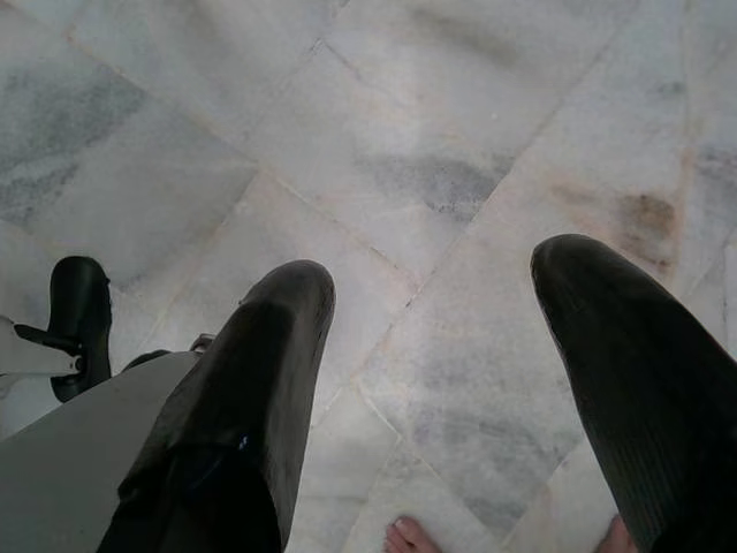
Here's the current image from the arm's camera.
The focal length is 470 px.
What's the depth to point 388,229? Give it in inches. Roughly 25.6 inches.
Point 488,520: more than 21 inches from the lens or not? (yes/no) Yes
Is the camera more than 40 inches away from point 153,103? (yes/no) No
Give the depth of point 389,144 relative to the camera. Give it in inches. 25.4 inches, roughly.
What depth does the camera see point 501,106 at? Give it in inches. The depth is 25.8 inches.
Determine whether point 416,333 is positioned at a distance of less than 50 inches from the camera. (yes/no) Yes
